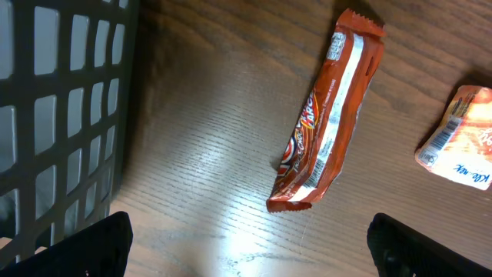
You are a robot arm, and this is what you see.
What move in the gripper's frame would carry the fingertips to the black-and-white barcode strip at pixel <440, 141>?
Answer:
The gripper should go 16.0 cm to the right, 2.1 cm down and 11.3 cm forward.
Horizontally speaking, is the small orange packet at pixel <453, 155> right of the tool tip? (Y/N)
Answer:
Y.
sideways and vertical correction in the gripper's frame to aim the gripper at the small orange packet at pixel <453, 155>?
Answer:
The in-plane displacement from the gripper axis to the small orange packet at pixel <453, 155> amounts to 16.7 cm to the right and 2.7 cm down.
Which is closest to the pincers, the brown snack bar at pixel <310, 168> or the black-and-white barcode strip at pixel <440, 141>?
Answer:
The brown snack bar is nearest.
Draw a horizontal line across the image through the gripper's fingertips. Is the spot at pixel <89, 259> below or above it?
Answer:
In the image, the spot at pixel <89, 259> is below the gripper's fingertips.
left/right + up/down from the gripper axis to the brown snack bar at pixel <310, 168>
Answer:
To center the brown snack bar at pixel <310, 168> on the tool axis, the gripper moves 5.3 cm to the right and 4.3 cm down.
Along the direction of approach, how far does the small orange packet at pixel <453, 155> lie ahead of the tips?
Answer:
10.3 cm.
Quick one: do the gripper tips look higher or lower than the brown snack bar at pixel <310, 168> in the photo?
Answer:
The gripper tips are lower in the photo.
